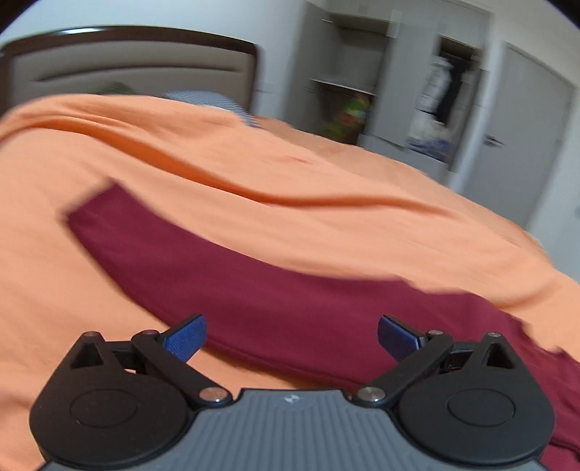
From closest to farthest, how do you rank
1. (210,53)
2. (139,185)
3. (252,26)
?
(139,185) → (210,53) → (252,26)

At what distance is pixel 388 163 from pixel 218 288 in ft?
4.14

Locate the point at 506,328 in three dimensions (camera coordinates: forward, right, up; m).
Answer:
(0.262, 0.283, -0.107)

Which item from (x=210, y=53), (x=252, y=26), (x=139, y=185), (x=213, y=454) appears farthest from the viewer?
(x=252, y=26)

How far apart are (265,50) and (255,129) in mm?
1862

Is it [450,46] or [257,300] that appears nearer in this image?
[257,300]

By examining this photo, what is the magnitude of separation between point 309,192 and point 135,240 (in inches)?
11.09

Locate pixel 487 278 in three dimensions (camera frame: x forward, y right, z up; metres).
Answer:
(0.359, 0.321, -0.050)

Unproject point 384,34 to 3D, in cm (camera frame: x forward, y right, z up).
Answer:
(227.2, 107.5, 249.7)

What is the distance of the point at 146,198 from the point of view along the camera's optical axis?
257 mm

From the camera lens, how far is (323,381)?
19.2 cm

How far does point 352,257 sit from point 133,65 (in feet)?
4.64

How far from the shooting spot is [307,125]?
297.6 cm

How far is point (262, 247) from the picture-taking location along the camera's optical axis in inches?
11.93

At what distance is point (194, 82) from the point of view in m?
1.31

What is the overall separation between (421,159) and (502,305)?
243.8 centimetres

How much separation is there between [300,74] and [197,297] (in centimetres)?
288.1

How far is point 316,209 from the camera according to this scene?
423 mm

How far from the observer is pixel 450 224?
0.51m

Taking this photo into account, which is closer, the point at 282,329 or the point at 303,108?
the point at 282,329

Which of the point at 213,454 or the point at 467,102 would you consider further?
the point at 467,102

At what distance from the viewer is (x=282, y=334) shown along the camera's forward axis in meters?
0.21

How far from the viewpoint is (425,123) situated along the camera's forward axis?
86.33 inches
